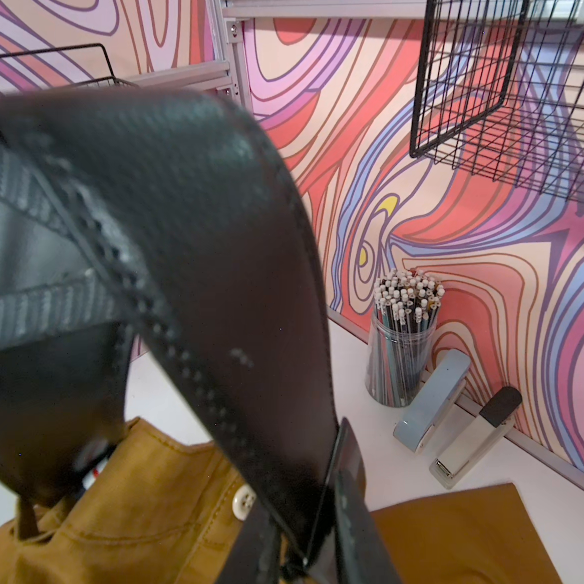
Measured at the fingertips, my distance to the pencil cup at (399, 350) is 36.8 cm.
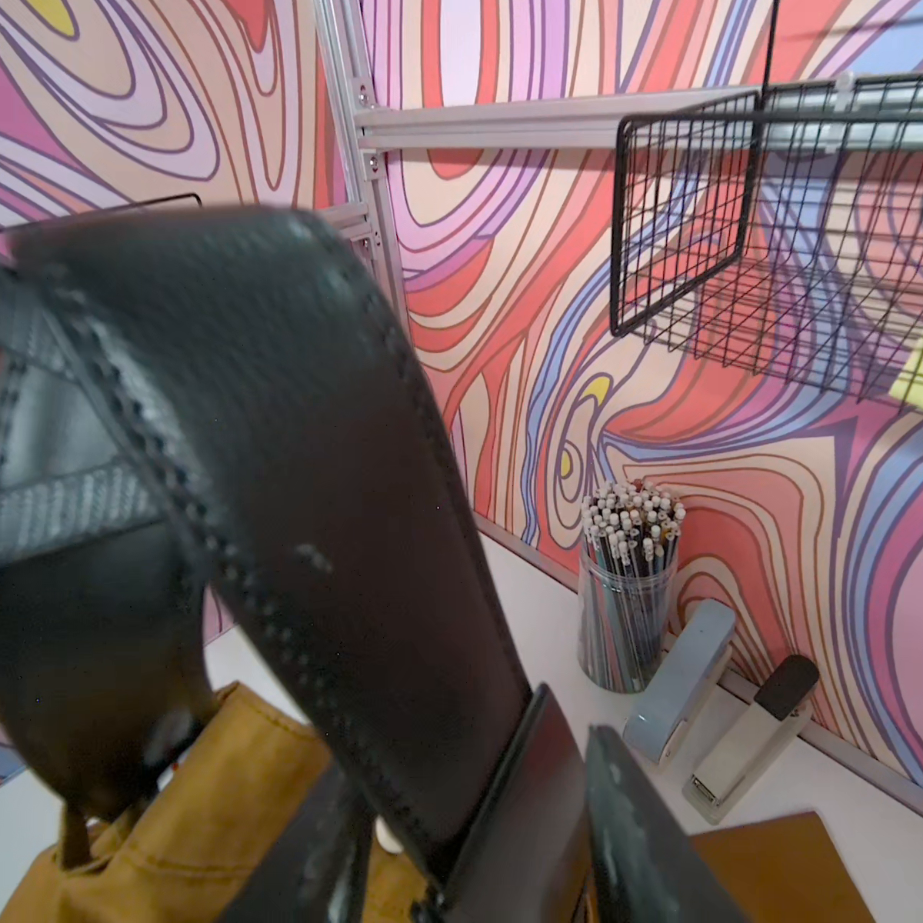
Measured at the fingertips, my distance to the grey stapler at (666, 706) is 41.3 cm.
